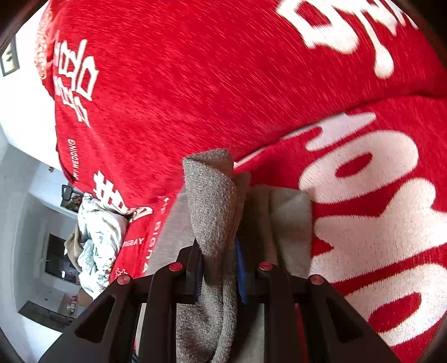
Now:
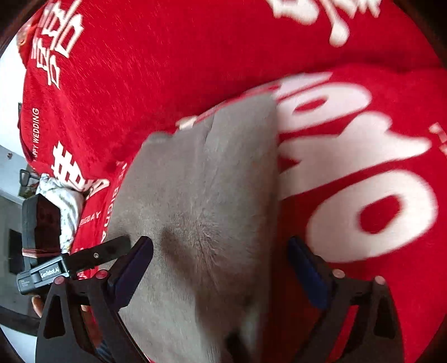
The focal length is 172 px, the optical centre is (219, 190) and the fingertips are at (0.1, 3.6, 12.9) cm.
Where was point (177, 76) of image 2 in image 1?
[206, 129]
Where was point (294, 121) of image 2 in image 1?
[333, 189]
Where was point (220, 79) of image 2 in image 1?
[253, 131]
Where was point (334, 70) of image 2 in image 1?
[378, 108]
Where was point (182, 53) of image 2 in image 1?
[206, 105]
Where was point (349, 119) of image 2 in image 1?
[394, 189]
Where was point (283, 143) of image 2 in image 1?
[321, 220]
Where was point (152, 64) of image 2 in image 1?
[177, 116]
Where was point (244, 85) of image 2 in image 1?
[280, 133]
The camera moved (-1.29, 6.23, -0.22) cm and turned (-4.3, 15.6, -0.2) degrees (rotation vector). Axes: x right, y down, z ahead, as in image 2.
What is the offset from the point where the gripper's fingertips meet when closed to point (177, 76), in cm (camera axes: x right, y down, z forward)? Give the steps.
Match in image 1: (206, 129)
Lens distortion: too large to triangulate
Depth by eye: about 18.6 cm
Right of the camera: about -5.5 cm
Down from the camera: about -15.1 cm
From the fingertips = (right, down, depth) - fingertips = (-5.5, -15.1, 18.6) - (0.1, 3.6, 12.9) = (-5.6, -18.7, 5.7) cm
Would the fingertips close on that exact spot? no
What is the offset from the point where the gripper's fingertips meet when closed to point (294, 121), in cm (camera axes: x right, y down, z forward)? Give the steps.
Match in image 1: (333, 189)
Lens distortion: too large to triangulate
Depth by eye: about 16.1 cm
Right of the camera: about 8.1 cm
Down from the camera: about -7.4 cm
From the fingertips = (right, down, depth) - fingertips = (8.1, -7.4, 16.1) - (0.1, 3.6, 12.9) = (8.0, -11.0, 3.2) cm
Would the fingertips close on that exact spot? no
